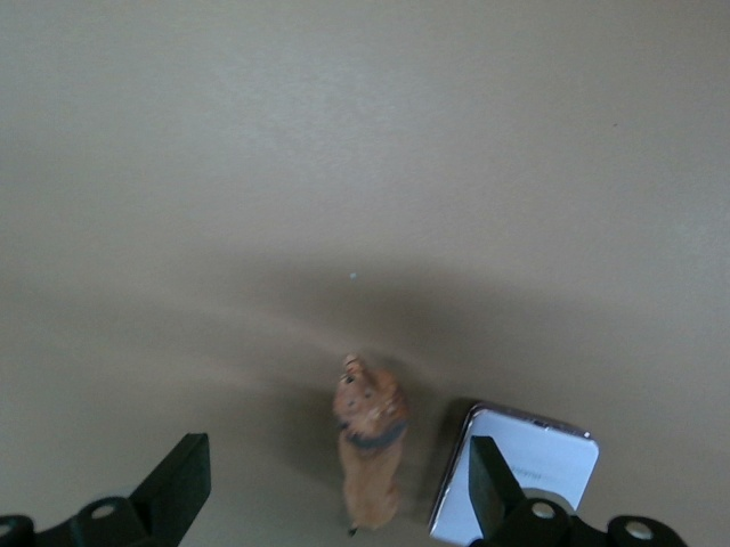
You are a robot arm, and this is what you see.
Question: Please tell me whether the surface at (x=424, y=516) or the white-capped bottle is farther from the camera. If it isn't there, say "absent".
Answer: absent

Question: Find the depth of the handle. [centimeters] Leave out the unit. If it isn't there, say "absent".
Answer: absent

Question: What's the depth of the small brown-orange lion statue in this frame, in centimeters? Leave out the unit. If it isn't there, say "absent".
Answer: 18

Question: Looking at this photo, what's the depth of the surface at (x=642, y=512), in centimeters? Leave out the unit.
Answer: 27

